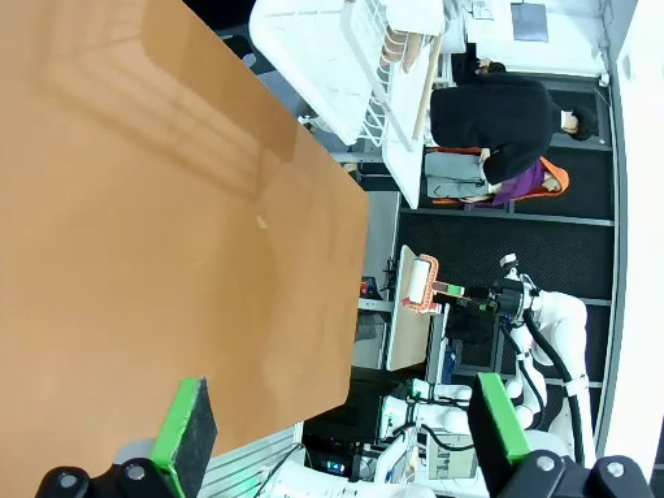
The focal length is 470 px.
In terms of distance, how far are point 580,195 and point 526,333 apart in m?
3.64

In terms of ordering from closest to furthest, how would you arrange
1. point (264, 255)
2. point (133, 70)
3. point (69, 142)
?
point (69, 142)
point (133, 70)
point (264, 255)

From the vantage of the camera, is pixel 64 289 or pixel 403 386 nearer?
pixel 64 289

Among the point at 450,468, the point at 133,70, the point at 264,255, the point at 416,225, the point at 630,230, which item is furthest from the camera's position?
the point at 416,225

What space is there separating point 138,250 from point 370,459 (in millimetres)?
1964

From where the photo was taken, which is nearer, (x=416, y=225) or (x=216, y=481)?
(x=216, y=481)

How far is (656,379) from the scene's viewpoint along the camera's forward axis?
3387 mm

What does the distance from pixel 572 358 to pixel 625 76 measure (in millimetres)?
4192

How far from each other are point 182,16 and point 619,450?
4.51 m

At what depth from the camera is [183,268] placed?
565 mm

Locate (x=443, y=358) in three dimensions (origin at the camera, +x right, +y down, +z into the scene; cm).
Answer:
(76.8, 74.9, 312.2)

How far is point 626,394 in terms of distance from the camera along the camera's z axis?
11.430ft

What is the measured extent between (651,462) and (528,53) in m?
4.14

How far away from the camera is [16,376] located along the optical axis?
33.1 cm

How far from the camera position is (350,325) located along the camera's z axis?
4.098 feet

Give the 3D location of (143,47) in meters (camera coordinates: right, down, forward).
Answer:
(-0.206, -0.221, 0.456)

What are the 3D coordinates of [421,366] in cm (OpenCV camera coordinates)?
(57.5, 75.0, 292.7)

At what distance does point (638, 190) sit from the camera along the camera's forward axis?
3.72 m

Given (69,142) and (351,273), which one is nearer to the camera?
(69,142)

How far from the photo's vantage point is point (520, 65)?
170.92 inches

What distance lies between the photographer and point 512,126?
234.6 cm

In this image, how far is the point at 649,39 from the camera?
327.8 cm

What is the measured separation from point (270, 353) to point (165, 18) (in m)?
0.56
